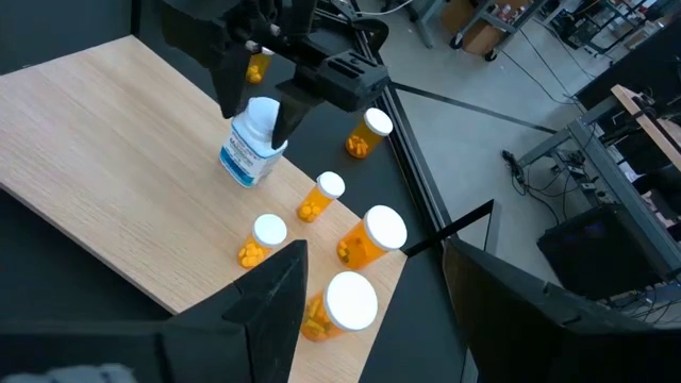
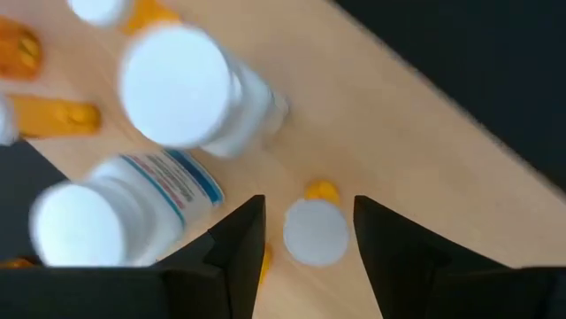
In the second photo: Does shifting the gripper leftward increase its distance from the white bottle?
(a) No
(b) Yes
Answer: a
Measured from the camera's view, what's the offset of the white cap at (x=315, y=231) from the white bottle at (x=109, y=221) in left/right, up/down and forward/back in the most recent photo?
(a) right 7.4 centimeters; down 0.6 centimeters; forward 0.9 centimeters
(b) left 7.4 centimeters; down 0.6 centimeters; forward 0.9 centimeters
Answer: a
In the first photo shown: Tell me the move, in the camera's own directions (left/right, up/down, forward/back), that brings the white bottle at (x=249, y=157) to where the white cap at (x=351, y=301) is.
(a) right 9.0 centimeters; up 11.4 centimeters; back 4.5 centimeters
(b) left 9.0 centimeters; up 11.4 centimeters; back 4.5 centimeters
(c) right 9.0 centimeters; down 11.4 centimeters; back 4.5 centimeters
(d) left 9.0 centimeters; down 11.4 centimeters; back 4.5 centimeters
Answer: c
